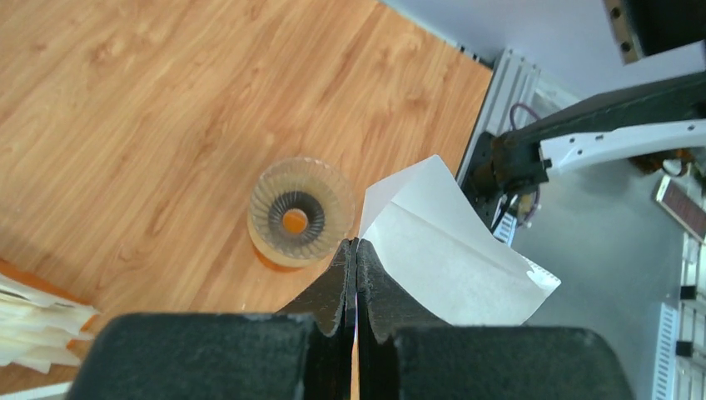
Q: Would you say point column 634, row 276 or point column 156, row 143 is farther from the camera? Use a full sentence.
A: Of point column 634, row 276 and point column 156, row 143, the more distant from the viewpoint is point column 634, row 276.
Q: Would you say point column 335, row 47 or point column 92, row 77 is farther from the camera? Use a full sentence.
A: Of point column 335, row 47 and point column 92, row 77, the more distant from the viewpoint is point column 335, row 47.
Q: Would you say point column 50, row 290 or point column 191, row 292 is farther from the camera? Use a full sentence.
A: Of point column 50, row 290 and point column 191, row 292, the more distant from the viewpoint is point column 191, row 292.
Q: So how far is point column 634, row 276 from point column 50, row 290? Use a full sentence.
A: The segment joining point column 634, row 276 and point column 50, row 290 has a length of 0.901 metres.
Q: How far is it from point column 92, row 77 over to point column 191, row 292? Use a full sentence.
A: distance from point column 92, row 77 to point column 191, row 292 is roughly 0.327 metres
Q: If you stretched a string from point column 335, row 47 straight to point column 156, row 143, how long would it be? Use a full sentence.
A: Point column 335, row 47 and point column 156, row 143 are 0.327 metres apart.
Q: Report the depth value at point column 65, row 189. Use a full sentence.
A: From the viewpoint of this photo, point column 65, row 189 is 0.446 metres away.
